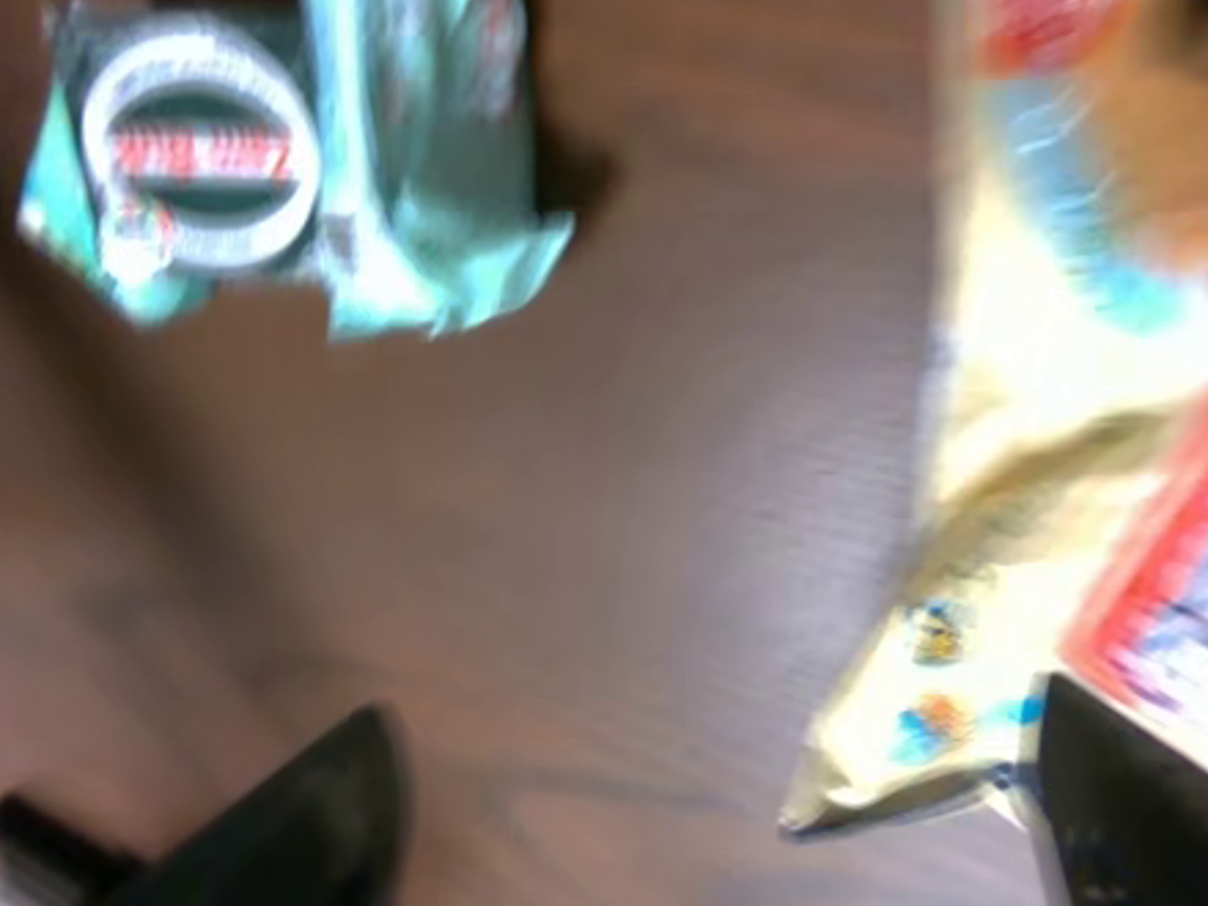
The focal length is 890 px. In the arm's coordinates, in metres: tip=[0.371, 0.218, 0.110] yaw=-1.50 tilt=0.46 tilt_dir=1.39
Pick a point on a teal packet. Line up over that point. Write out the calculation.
Teal packet: pixel (281, 144)
Going straight down, the gripper lands at: (931, 444)
Offset right in the picture ≈ -0.156 m
Offset up in the picture ≈ 0.063 m
Picture right, in the arm's axes = (cos(yaw), sin(yaw)) = (cos(-1.50), sin(-1.50)) = (0.071, -0.997)
Picture up, in the arm's axes = (-sin(yaw), cos(yaw)) = (0.997, 0.071)
Move = offset right × picture right + offset up × picture up = -0.156 × (0.071, -0.997) + 0.063 × (0.997, 0.071) = (0.052, 0.160) m
New position = tip + move = (0.371, 0.218) + (0.052, 0.160) = (0.423, 0.378) m
Length of the move = √(0.052² + 0.160²) = 0.168 m
Lined up before the move (within 0.02 m)? 0.168 ≥ 0.02, so no
